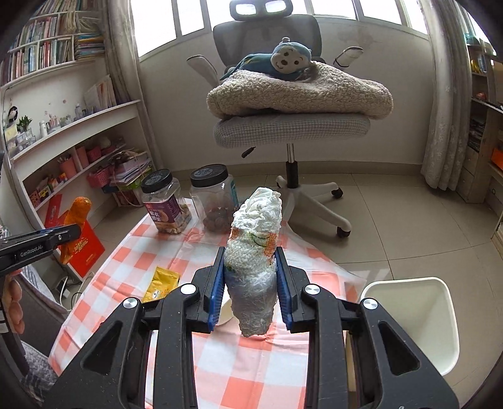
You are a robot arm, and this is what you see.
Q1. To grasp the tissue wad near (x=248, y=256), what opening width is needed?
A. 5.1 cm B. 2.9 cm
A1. B

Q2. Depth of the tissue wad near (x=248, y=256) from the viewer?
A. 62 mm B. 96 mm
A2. B

